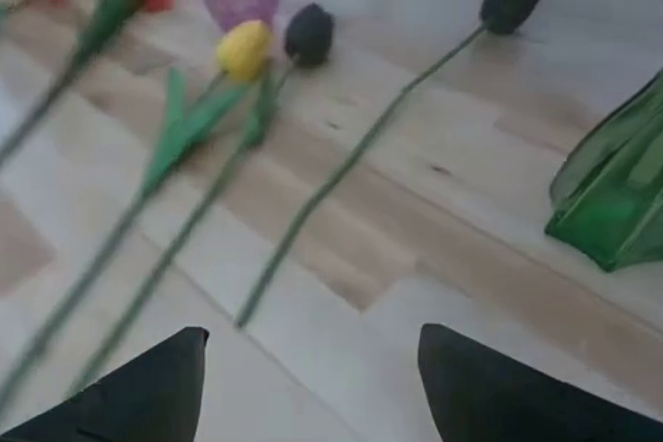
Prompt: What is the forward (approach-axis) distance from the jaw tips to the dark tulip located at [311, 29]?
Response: About 10.7in, forward only.

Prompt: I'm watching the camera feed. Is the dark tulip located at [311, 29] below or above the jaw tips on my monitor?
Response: The dark tulip located at [311, 29] appears above the jaw tips in the image.

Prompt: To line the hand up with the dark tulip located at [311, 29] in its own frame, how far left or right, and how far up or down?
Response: In the gripper frame, pointing the fingers straight at the dark tulip located at [311, 29] calls for a shift of 0.7in right and 3.7in up.

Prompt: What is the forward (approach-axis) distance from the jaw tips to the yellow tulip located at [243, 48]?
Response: About 10.3in, forward only.

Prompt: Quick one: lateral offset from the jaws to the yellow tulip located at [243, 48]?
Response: 1.1in left to line up with the yellow tulip located at [243, 48].

